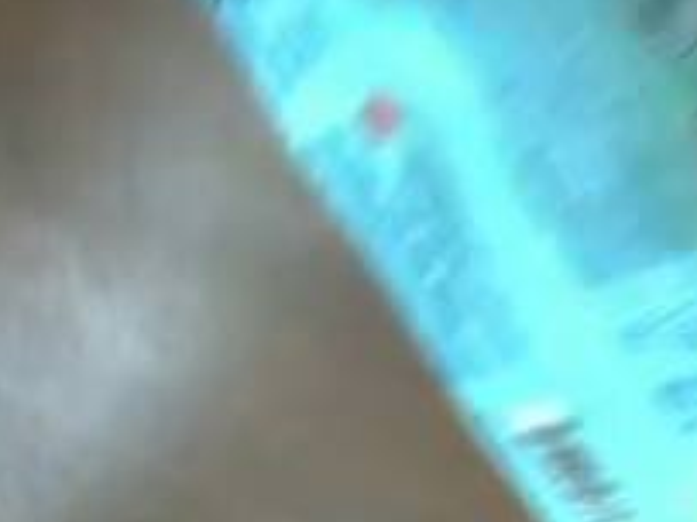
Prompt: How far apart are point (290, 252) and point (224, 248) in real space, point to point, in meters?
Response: 0.015

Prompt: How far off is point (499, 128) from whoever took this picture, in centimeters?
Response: 14.6

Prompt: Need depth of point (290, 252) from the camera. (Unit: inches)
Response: 7.9

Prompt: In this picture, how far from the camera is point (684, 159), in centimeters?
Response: 13.5

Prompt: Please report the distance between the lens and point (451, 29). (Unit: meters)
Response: 0.145

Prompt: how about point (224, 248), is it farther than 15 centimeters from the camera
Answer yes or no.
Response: yes

